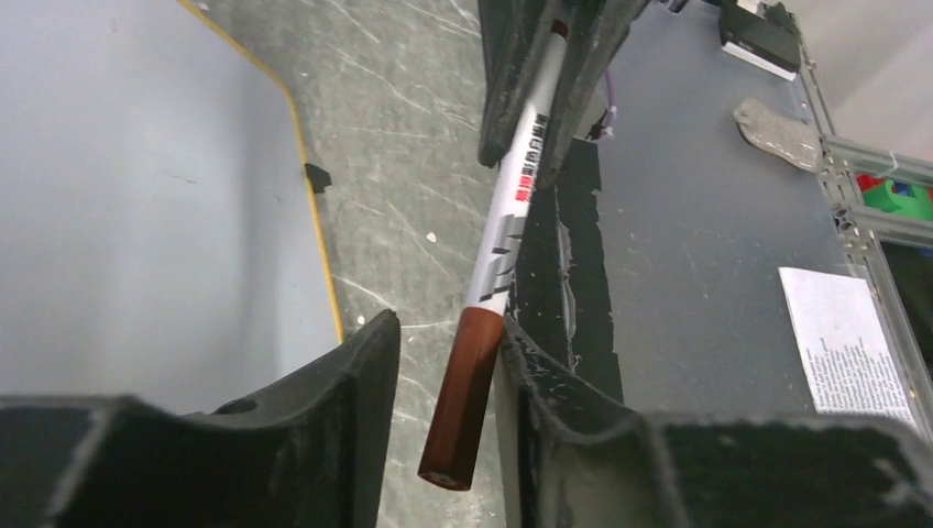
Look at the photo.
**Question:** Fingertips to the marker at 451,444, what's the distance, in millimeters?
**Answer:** About 51mm.

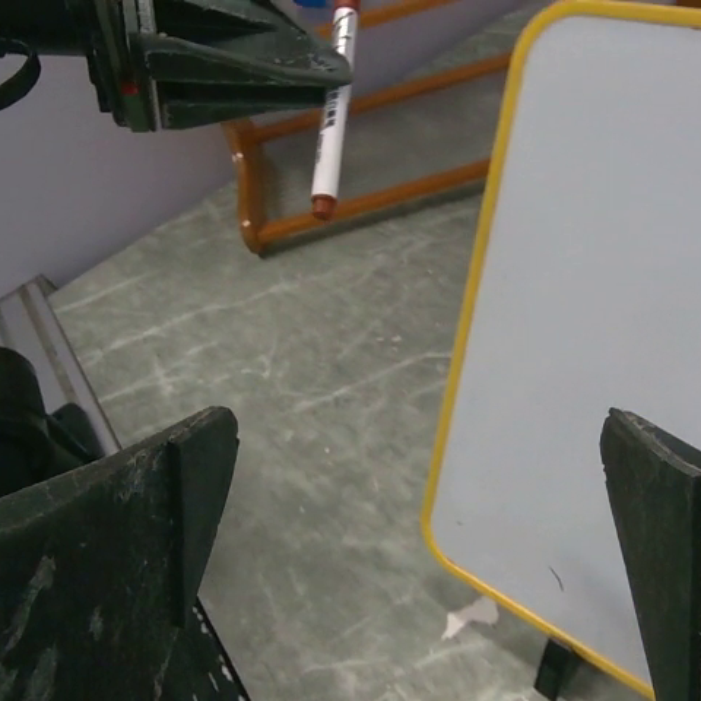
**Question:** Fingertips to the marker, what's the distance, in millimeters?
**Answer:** About 146mm.

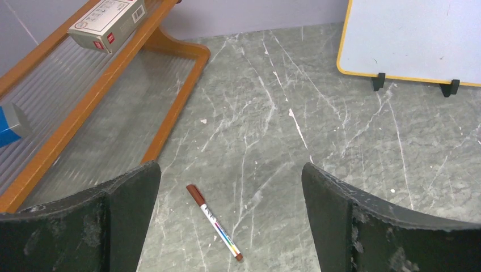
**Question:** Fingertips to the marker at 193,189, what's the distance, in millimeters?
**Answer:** About 277mm.

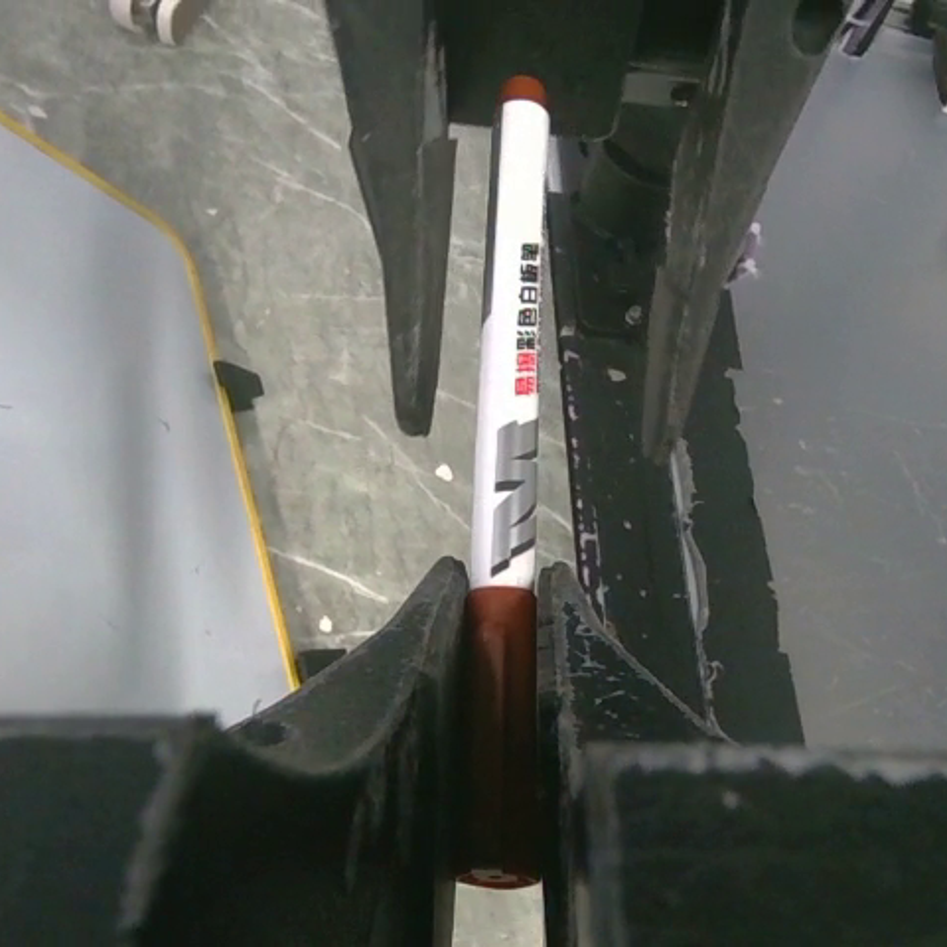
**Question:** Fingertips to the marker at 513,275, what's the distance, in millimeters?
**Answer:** About 52mm.

